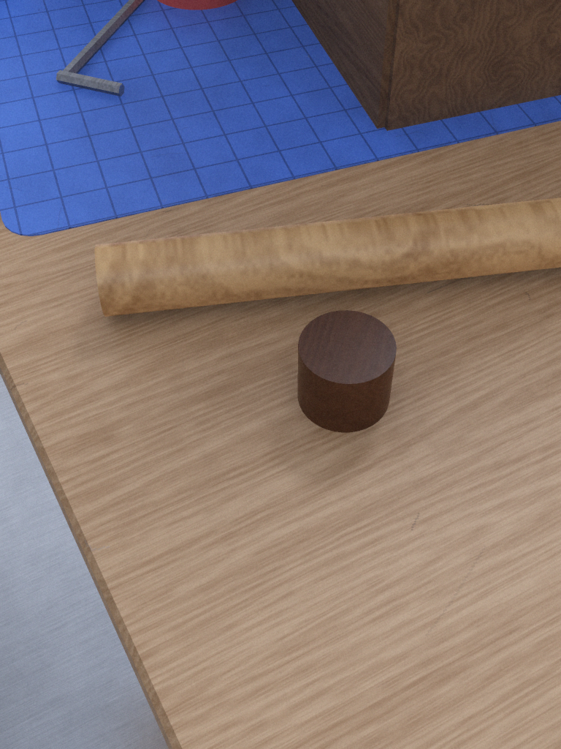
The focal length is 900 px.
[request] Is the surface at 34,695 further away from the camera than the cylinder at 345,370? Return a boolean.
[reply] true
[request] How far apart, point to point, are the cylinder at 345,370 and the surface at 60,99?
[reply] Somewhere around 22 centimeters.
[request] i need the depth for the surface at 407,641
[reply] It's roughly 24 centimeters from the lens.
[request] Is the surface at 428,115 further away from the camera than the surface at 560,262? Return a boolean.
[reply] true
